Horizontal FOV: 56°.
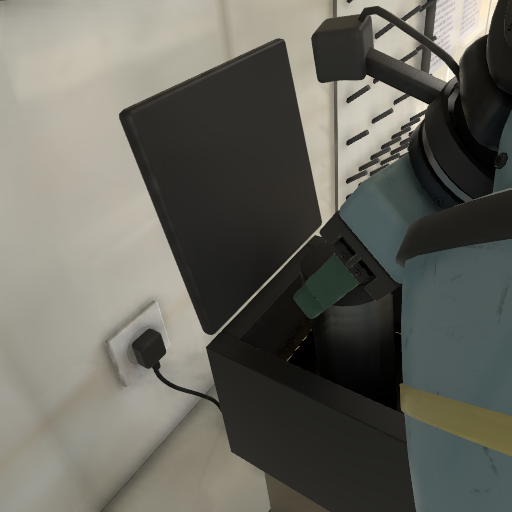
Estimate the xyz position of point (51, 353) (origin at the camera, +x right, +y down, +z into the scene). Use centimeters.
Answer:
(-21.8, 10.4, 51.1)

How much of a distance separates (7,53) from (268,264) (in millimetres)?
275

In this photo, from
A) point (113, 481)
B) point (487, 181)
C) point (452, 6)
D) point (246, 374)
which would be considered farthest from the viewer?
point (452, 6)

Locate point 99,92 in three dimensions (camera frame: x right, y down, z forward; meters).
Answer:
(-0.154, -0.161, 0.473)

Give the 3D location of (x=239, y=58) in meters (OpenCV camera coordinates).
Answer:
(-0.011, -0.132, 0.320)

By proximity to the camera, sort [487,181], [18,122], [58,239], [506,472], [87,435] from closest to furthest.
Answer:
[506,472] < [487,181] < [18,122] < [58,239] < [87,435]

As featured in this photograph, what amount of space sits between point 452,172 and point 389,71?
0.056 m

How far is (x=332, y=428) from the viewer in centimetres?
30.6

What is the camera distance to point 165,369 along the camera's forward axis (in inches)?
26.87

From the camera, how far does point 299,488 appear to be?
38.3 centimetres

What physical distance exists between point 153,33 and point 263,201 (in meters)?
0.271

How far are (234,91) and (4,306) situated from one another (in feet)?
0.994

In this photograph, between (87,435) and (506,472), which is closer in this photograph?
(506,472)

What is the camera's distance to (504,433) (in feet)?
0.368

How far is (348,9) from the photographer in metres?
0.815

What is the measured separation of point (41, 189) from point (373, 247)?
13.64 inches

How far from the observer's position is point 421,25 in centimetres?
111.5

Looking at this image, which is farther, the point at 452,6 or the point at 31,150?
the point at 452,6

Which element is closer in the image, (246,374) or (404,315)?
(404,315)

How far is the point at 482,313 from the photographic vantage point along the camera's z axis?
123mm

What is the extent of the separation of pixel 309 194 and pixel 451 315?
0.918 feet

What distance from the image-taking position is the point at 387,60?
22.0cm

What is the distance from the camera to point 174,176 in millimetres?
286
